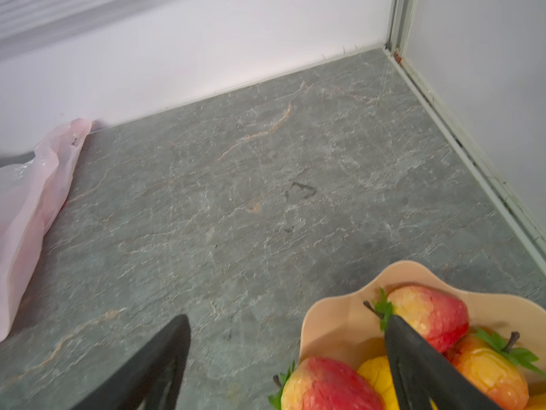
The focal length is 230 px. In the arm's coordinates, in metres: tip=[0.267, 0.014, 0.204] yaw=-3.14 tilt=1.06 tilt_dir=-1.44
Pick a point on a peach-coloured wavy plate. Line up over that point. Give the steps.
Peach-coloured wavy plate: pixel (338, 319)
Spot straight below the gripper: (316, 344)
Error right in the image ≈ 0.022 m
Error up in the image ≈ 0.019 m
Image right, in the arm's axes = (cos(yaw), sin(yaw)) = (cos(-3.14), sin(-3.14)) = (-1.000, -0.002)
Image up, in the arm's axes = (-sin(yaw), cos(yaw)) = (0.002, -1.000)
Move = error right × image right + error up × image up = 0.022 × (-1.000, -0.002) + 0.019 × (0.002, -1.000) = (-0.022, -0.019) m
Target = tip + move = (0.267, 0.014) + (-0.022, -0.019) = (0.245, -0.005) m
Length of the move = √((-0.022)² + (-0.019)²) = 0.029 m
Already lined up (within 0.02 m)? 0.029 ≥ 0.02, so no
